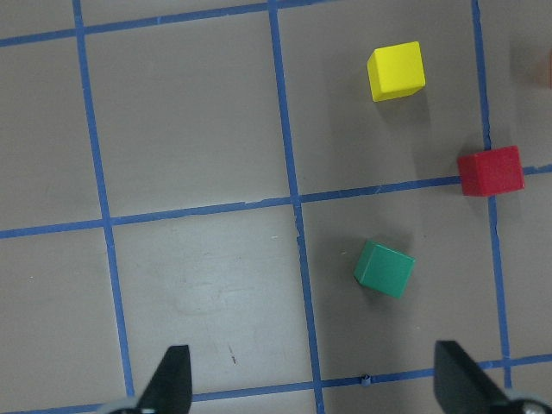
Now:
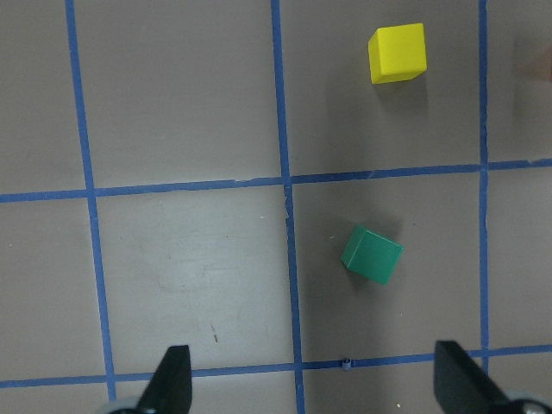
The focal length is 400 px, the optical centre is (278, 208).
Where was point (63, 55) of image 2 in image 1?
[76, 93]
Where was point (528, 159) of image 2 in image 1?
[535, 166]
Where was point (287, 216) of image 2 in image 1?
[298, 234]
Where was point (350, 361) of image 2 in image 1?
[369, 377]
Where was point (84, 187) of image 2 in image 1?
[100, 217]
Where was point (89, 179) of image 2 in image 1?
[104, 209]
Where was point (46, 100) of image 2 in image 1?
[62, 136]
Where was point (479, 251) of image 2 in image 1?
[493, 260]
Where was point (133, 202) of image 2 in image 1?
[147, 229]
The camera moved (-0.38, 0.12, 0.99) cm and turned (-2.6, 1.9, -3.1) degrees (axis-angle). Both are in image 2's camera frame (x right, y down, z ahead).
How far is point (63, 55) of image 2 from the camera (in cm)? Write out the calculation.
Match in image 1: (76, 93)
Lens distortion: small
Without the rotation = (76, 93) rotated by (2.6, -1.9, 3.1) degrees = (63, 59)
Shift in y = 59 − 55 = 4 px, too small to triangulate
Depth ≈ 46.9 cm
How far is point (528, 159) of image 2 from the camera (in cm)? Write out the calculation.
Match in image 1: (535, 166)
Lens distortion: small
Without the rotation = (535, 166) rotated by (2.6, -1.9, 3.1) degrees = (520, 162)
Shift in x = 520 − 528 = -8 px, too small to triangulate
Depth ≈ 49.0 cm
